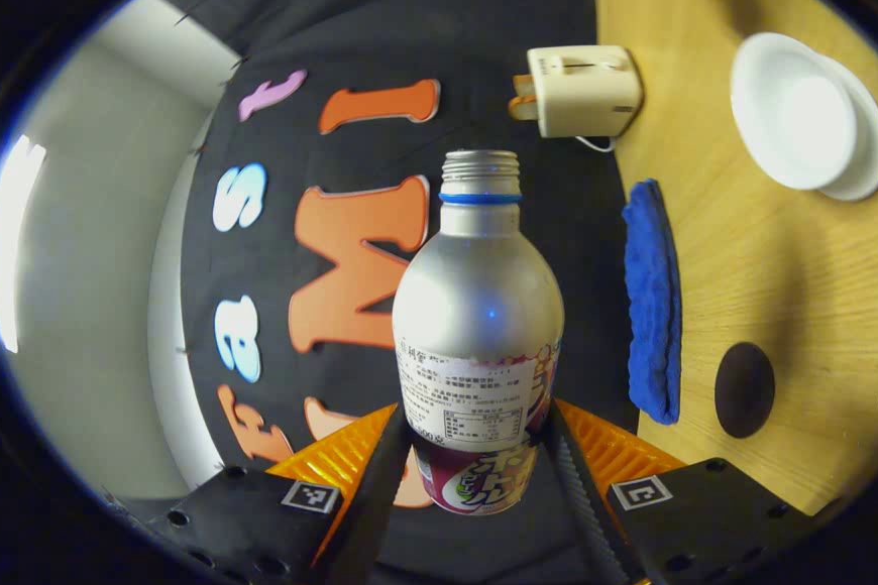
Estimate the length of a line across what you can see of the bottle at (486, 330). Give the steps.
Physical span ≈ 5.5 cm
Endpoints: (394, 342), (563, 321)
Apparent span = sqrt((563 - 394)^2 + (342 - 321)^2) = 170 px
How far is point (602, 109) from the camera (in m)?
0.399
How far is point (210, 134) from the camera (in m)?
0.687
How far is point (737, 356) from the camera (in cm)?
18.5
